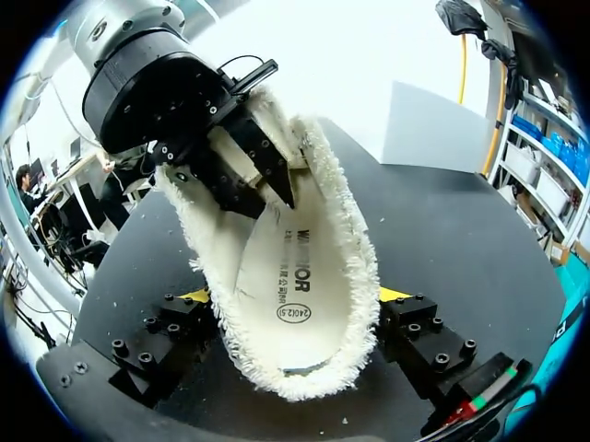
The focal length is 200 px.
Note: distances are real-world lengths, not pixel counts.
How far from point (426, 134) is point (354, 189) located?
0.614 ft

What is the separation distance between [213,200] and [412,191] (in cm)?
23.7

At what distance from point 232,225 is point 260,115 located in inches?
3.38

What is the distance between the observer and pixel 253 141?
0.130m

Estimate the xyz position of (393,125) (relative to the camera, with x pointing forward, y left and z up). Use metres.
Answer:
(0.248, -0.149, 0.144)

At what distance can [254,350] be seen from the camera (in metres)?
0.069

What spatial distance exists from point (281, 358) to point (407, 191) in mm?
239

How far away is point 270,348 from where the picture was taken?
7.5 cm

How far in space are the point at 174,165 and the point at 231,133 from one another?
5.0 cm

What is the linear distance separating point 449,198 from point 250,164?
0.269 meters

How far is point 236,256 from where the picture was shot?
0.125 m

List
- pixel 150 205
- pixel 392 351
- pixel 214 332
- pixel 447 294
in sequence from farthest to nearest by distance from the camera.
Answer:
1. pixel 150 205
2. pixel 447 294
3. pixel 214 332
4. pixel 392 351

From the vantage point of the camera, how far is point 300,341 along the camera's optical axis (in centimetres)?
8.1

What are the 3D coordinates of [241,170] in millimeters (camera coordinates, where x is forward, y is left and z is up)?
(150, 45, 39)

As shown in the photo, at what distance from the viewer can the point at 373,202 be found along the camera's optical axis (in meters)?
0.207

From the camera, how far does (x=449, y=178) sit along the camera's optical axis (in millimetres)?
269

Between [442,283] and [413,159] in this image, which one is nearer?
[442,283]

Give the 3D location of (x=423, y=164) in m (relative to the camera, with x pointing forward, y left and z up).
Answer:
(0.293, -0.234, 0.101)

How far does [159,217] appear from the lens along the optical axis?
0.186 metres

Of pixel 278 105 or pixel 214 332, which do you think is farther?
pixel 278 105

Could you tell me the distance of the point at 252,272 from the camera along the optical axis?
0.117m

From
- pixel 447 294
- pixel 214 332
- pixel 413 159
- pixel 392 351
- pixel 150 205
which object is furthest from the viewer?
pixel 413 159

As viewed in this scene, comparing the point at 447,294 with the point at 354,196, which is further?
the point at 354,196
